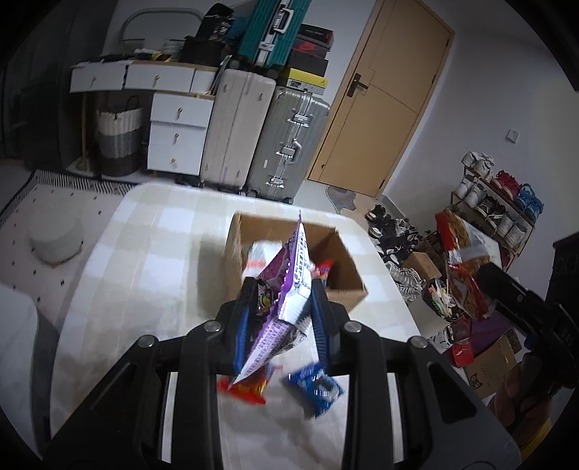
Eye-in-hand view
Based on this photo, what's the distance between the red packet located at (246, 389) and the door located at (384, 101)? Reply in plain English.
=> From the red packet located at (246, 389) to the door located at (384, 101) it is 2556 millimeters.
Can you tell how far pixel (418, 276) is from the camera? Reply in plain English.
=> The z-distance from the camera to pixel (418, 276) is 1354 millimeters.
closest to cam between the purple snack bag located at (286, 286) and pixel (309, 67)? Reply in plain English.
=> Of pixel (309, 67) and the purple snack bag located at (286, 286), the one nearer the lens is the purple snack bag located at (286, 286).
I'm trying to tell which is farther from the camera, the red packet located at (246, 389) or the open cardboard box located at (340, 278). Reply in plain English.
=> Of the red packet located at (246, 389) and the open cardboard box located at (340, 278), the one sitting further away is the open cardboard box.
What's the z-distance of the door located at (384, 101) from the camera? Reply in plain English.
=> Relative to the camera, the door located at (384, 101) sits at a depth of 1922 millimeters.
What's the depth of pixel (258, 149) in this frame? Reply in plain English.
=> From where the picture was taken, pixel (258, 149) is about 1341 millimeters away.
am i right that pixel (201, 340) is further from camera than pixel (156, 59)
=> No.
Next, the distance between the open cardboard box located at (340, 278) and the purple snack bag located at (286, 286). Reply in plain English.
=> The open cardboard box located at (340, 278) and the purple snack bag located at (286, 286) sit about 284 millimeters from each other.
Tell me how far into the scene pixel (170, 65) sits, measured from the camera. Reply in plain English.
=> In this image, the depth of pixel (170, 65) is roughly 850 millimeters.
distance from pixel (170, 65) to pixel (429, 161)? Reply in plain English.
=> The direct distance between pixel (170, 65) and pixel (429, 161) works out to 2705 millimeters.
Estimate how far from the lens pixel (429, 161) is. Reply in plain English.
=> From the lens, pixel (429, 161) is about 2170 millimeters away.
